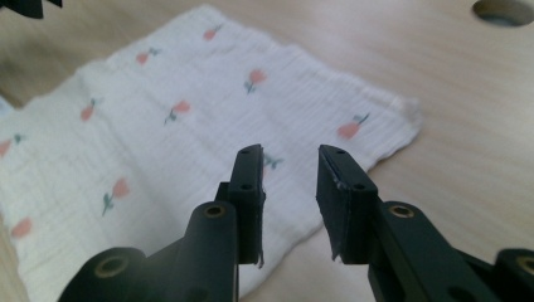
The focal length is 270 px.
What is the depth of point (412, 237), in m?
0.060
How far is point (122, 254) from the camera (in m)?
0.060
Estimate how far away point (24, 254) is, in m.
0.190
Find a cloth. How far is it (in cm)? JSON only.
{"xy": [189, 145], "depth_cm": 22.3}
